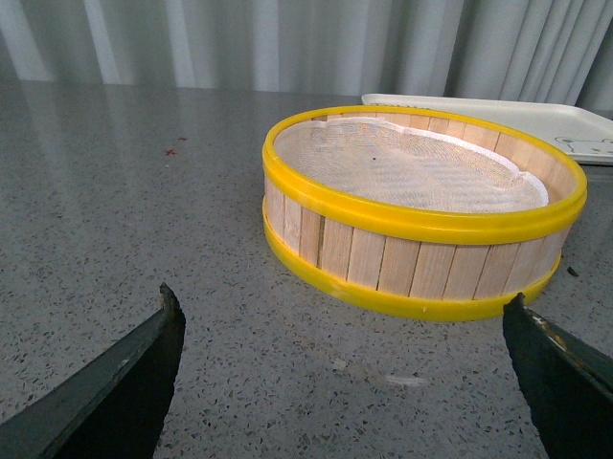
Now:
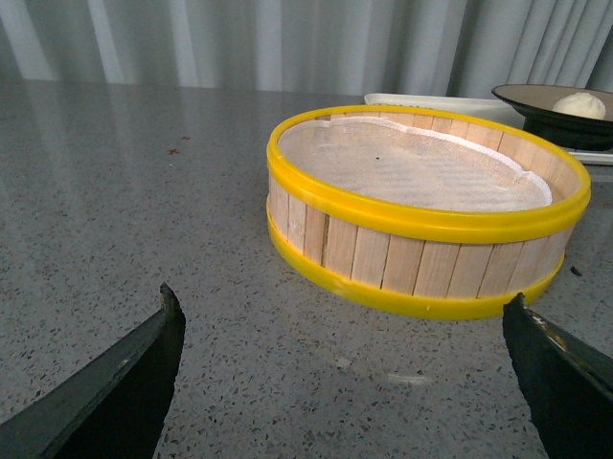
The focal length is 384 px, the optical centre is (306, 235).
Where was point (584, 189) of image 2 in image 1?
[581, 190]
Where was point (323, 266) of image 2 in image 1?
[319, 267]
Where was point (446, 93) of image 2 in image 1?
[444, 93]
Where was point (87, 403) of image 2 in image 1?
on the gripper
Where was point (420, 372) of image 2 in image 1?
[416, 374]
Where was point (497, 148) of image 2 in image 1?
[494, 149]
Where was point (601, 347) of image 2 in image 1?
[598, 348]
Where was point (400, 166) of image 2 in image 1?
[397, 167]
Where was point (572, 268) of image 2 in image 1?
[568, 268]
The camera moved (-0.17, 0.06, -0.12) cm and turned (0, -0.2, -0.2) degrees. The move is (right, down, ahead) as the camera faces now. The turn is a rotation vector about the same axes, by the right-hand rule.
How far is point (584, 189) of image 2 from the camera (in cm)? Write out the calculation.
In image 1: (581, 190)
Lens distortion: small
Corrected for the turn = (581, 190) rotated by (0, 0.2, 0.2) degrees = (583, 191)
Shift in y = 191 − 189 = 2 px, too small to triangulate
Estimated depth ≈ 21.7 cm
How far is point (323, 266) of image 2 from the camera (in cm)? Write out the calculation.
In image 1: (319, 267)
Lens distortion: small
Corrected for the turn = (319, 267) rotated by (0, 0.2, 0.2) degrees = (320, 267)
Shift in x = 320 − 323 = -3 px, too small to triangulate
Estimated depth ≈ 22.2 cm
